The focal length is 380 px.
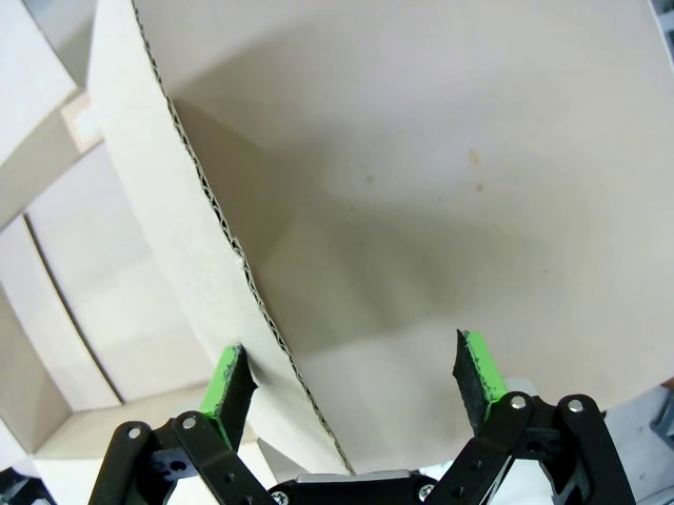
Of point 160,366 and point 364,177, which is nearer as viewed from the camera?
point 364,177

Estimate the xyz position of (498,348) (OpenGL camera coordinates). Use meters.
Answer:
(0.138, -0.076, -0.304)

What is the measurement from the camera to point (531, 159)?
256mm

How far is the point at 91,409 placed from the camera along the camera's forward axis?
383mm

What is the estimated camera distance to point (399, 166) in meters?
0.271

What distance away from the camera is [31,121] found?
176 mm

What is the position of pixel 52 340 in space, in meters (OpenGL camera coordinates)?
(-0.340, -0.096, -0.360)

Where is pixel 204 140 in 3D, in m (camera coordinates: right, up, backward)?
(-0.105, 0.094, -0.281)

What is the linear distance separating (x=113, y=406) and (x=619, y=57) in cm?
61.5

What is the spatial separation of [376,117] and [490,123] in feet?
0.275

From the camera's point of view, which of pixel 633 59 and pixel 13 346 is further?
pixel 13 346

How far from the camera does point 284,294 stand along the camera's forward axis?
0.311 m

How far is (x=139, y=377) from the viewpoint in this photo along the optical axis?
35.6 cm

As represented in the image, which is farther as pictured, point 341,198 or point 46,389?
point 46,389

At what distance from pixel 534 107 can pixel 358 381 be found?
0.268m

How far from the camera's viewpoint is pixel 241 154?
28.1 cm

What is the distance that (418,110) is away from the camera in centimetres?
25.7

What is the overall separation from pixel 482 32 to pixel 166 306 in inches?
13.67

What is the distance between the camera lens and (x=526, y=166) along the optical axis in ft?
0.847

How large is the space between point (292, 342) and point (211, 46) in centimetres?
25.5

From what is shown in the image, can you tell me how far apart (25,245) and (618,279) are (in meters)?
0.599
